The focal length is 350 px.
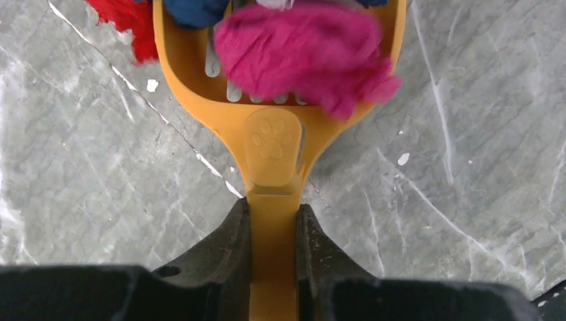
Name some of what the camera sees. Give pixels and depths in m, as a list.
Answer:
- orange slotted scoop (273,142): 0.117 m
- magenta wad (308,54): 0.124 m

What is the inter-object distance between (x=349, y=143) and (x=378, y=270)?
3.31 inches

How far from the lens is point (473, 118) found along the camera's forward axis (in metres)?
0.185

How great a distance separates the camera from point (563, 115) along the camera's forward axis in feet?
0.599

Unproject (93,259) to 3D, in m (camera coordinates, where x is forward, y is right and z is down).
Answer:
(0.216, -0.118, 0.062)

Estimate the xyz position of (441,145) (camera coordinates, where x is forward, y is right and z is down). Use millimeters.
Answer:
(189, 89, -8)

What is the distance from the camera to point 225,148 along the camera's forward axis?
0.194m

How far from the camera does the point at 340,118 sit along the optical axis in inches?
5.07

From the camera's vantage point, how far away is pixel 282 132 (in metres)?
0.116

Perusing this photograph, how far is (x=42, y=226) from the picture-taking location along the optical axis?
211mm

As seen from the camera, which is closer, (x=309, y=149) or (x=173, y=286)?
(x=173, y=286)

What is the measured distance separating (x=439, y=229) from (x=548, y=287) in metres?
0.087

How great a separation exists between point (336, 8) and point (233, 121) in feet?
0.180

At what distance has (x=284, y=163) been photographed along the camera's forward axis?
0.117 m

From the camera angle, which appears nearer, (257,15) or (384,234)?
(257,15)

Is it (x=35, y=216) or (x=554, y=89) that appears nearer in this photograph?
(x=554, y=89)

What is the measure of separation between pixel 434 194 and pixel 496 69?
0.244ft

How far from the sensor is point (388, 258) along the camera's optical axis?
0.210 metres
